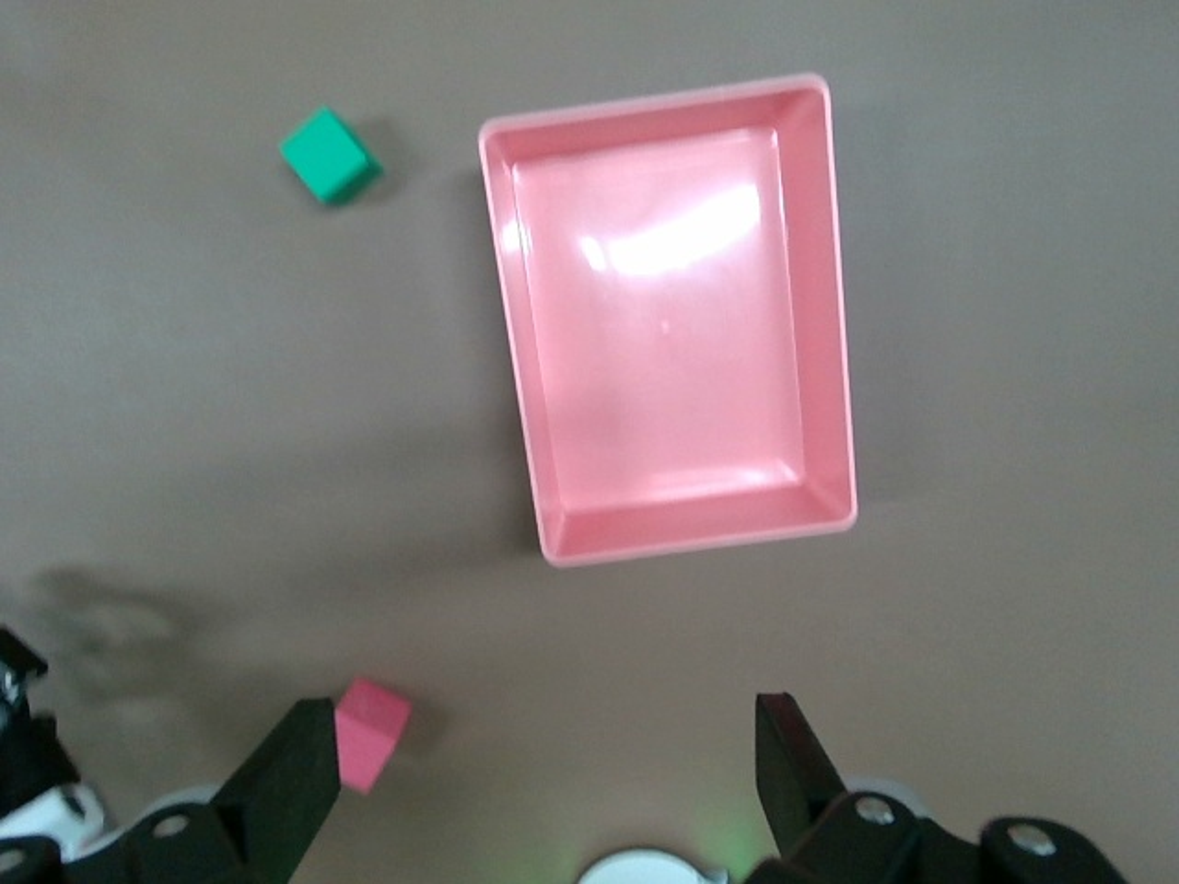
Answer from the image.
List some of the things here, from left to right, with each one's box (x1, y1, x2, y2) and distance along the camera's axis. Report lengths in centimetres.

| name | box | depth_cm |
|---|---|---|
| green cube | [280, 107, 383, 204] | 53.5 |
| pink cube | [335, 678, 411, 794] | 63.3 |
| pink plastic tray | [481, 76, 857, 565] | 59.6 |

